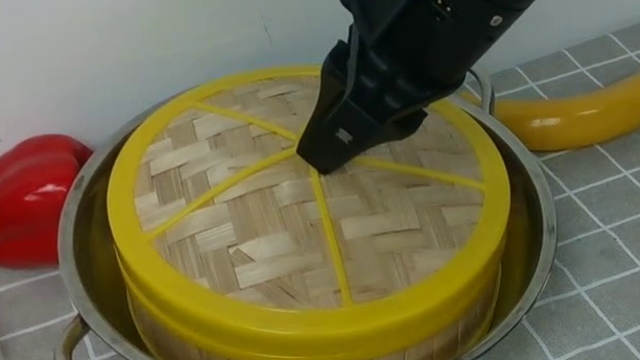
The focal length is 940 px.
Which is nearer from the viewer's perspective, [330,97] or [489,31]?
[489,31]

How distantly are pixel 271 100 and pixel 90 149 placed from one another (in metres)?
0.13

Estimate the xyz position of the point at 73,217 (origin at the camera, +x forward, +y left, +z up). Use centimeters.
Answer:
(52.0, 13.4, -2.1)

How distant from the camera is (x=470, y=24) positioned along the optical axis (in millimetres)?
387

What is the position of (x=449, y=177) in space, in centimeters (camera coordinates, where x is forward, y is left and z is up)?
(49.8, -6.9, 0.1)

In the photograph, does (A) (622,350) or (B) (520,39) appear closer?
(A) (622,350)

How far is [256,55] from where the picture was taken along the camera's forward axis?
0.64 m

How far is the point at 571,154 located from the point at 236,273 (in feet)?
1.04

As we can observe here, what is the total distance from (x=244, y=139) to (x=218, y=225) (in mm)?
60

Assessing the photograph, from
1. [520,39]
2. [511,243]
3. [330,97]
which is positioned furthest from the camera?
[520,39]

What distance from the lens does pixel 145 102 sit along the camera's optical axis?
616 mm

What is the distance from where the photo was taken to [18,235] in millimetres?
566

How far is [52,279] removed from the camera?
0.58 meters

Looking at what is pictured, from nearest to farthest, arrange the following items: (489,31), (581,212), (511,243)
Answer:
(489,31), (511,243), (581,212)

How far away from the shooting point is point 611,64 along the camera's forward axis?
762 millimetres

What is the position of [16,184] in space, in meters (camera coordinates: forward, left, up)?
(0.556, 0.176, -0.003)

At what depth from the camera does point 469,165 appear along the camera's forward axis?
50.8cm

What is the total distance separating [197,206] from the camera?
486 mm

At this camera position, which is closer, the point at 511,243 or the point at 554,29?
the point at 511,243

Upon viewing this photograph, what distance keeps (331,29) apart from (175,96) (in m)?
0.14

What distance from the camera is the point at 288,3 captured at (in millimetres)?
625

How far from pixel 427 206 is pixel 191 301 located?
0.423 ft

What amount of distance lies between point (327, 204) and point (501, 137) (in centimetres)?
14.8
